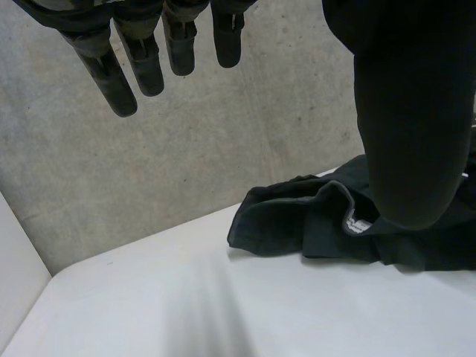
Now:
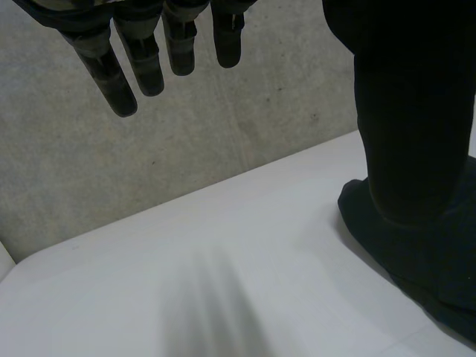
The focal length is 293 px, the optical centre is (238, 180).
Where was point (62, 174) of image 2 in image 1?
[98, 190]
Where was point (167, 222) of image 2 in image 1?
[199, 241]
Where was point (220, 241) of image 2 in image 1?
[256, 267]
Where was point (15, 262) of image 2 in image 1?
[52, 275]
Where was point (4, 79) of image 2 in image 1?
[48, 100]
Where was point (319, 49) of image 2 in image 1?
[352, 68]
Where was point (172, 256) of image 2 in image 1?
[209, 281]
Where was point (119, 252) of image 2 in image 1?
[154, 272]
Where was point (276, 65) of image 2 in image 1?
[308, 84]
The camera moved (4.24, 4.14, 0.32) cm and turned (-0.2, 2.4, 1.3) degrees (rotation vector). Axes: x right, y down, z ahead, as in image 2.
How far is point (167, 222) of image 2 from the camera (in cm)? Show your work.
Match in image 1: (199, 241)
Lens distortion: small
With the camera's turn undone = (199, 241) rotated by (0.2, -2.4, -1.3) degrees = (188, 241)
Shift in x = 188 - 167 = 21 px
Pixels from centre = 188 - 238 = -50 px
Depth = (focal length × move right - pixels from centre × move ahead) / shift = (293 × 4.24 - (-50) × 0.32) / 21 = (1242.32 - (-16)) / 21 = 1258.32 / 21 = 59.9 cm
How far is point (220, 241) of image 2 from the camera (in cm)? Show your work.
Match in image 1: (256, 267)
Lens distortion: small
With the camera's turn undone = (256, 267) rotated by (0.2, -2.4, -1.3) degrees = (246, 265)
Shift in x = 246 - 220 = 26 px
Pixels from centre = 246 - 238 = 8 px
Depth = (focal length × move right - pixels from centre × move ahead) / shift = (293 × 4.24 - 8 × 0.32) / 26 = (1242.32 - 2.56) / 26 = 1239.76 / 26 = 47.7 cm
